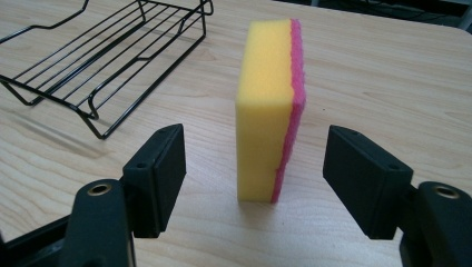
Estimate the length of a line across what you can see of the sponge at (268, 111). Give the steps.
Real size ≈ 3.1 cm
Opposite edges: (236, 111), (302, 111)
Size in pixels = 302 - 236 = 66 px
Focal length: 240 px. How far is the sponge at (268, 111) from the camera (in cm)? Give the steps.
Distance from the camera = focal length × real size / size in pixels = 240 × 3.1 / 66 = 11.3 cm
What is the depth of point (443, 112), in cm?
23.6
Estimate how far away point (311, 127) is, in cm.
23.0
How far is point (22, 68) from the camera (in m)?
0.304
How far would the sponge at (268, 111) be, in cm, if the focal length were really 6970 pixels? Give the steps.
Distance from the camera = focal length × real size / size in pixels = 6970 × 3.1 / 66 = 327.4 cm
